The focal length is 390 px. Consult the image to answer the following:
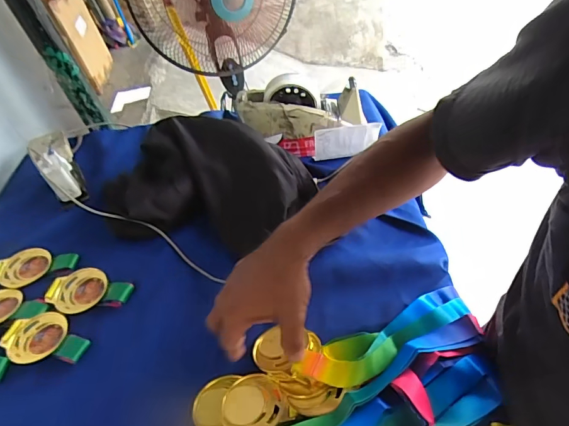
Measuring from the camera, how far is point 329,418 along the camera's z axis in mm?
350

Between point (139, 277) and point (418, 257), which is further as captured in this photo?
point (139, 277)

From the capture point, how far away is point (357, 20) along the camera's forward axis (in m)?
2.415

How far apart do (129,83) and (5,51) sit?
1342mm

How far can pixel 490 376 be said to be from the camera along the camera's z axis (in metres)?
0.351

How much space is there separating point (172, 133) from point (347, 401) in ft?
1.507

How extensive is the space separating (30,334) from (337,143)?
0.463 m

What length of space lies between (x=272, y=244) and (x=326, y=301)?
0.424 ft

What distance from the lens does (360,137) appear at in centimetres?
58.8

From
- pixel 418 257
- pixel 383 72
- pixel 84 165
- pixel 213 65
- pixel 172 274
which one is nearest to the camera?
pixel 418 257

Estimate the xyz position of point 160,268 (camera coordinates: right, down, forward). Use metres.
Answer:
(-0.161, 0.075, 0.549)

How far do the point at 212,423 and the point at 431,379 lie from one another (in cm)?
21.9

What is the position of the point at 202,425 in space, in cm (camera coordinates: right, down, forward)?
(-7.7, 20.8, 38.9)

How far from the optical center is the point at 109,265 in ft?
1.860

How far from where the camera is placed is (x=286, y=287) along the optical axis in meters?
0.367

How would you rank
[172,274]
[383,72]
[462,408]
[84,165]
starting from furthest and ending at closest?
[383,72]
[84,165]
[172,274]
[462,408]

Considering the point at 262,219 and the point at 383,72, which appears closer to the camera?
the point at 262,219

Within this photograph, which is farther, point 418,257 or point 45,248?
point 45,248

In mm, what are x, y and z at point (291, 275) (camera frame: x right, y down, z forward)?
(8, 59, 366)

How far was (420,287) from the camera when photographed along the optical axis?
451 millimetres

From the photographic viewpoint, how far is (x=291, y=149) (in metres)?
0.668

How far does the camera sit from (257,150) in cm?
57.7

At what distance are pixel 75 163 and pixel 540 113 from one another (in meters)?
0.734
